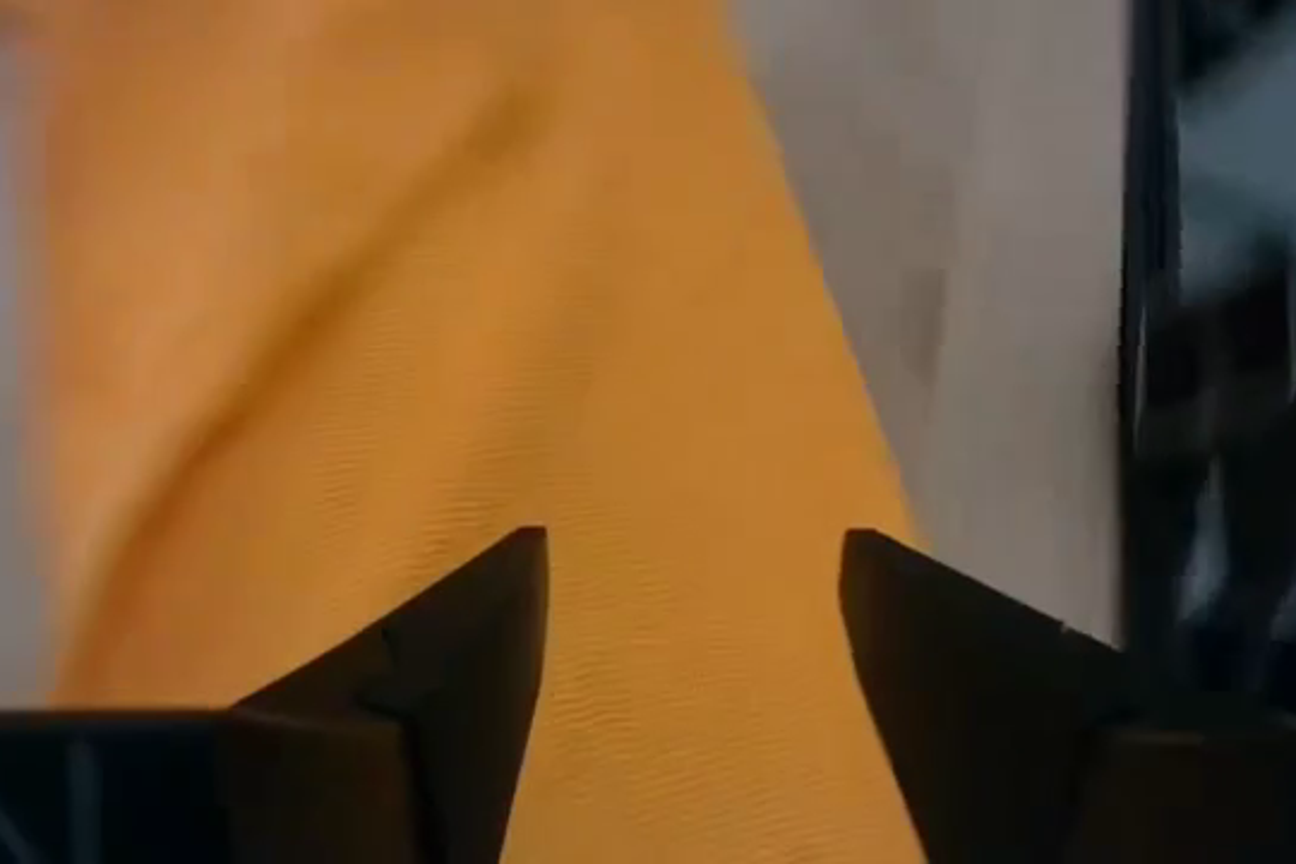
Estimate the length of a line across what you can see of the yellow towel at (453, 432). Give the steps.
True size: about 19.4 cm
Opposite edges: (39, 432), (877, 432)
Size in pixels = 877 - 39 = 838 px
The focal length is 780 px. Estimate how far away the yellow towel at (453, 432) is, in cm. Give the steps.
Depth = focal length * true size / size in pixels = 780 * 19.4 / 838 = 18.1 cm
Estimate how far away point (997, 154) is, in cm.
25.0
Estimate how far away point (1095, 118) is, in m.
0.266
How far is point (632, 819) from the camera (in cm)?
15.9
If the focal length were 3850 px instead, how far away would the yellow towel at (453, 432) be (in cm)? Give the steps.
Depth = focal length * true size / size in pixels = 3850 * 19.4 / 838 = 89.1 cm
